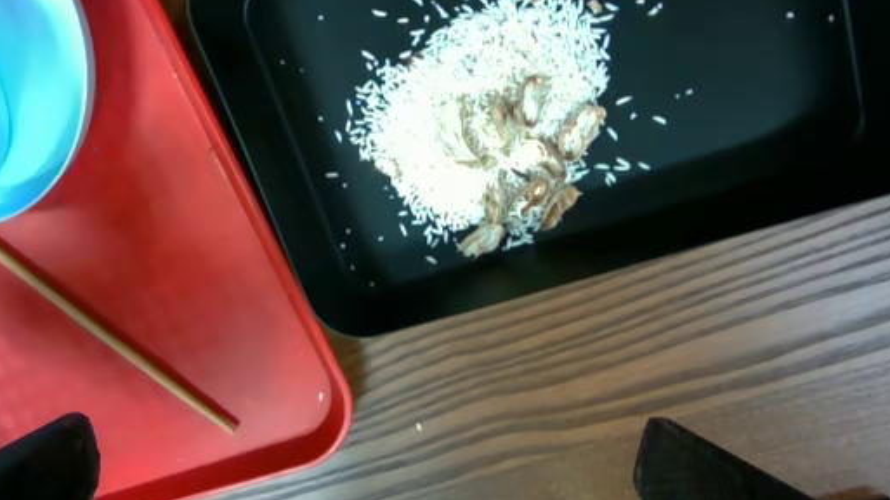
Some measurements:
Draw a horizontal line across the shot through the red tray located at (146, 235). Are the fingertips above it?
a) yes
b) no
b) no
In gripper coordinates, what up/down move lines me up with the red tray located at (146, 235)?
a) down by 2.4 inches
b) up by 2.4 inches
a) down by 2.4 inches
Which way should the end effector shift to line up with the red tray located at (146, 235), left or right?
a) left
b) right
a) left
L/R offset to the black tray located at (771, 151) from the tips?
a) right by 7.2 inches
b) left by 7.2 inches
a) right by 7.2 inches
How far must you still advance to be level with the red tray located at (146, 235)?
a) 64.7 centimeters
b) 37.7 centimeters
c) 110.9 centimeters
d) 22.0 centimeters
d) 22.0 centimeters
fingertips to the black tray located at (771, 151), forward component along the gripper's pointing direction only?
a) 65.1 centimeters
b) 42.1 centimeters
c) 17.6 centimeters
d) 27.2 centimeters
c) 17.6 centimeters
